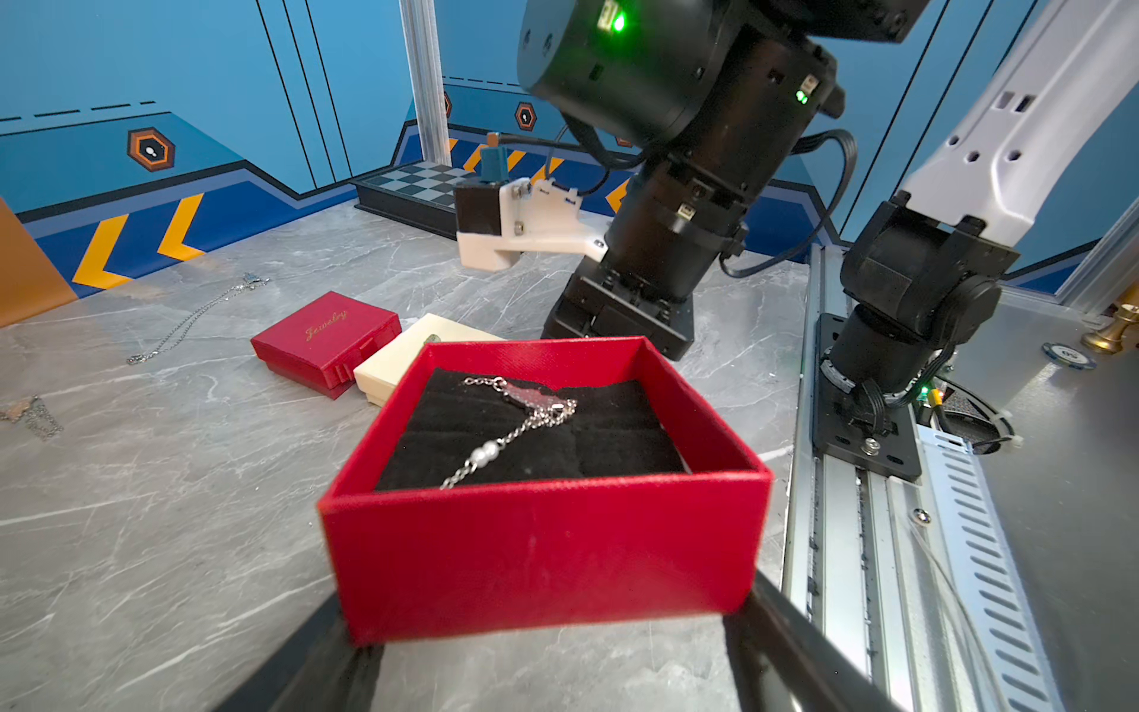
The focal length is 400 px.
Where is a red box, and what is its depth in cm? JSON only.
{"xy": [555, 552], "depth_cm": 6.6}
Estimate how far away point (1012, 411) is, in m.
0.355
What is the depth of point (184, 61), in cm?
48.6
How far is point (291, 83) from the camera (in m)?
0.593
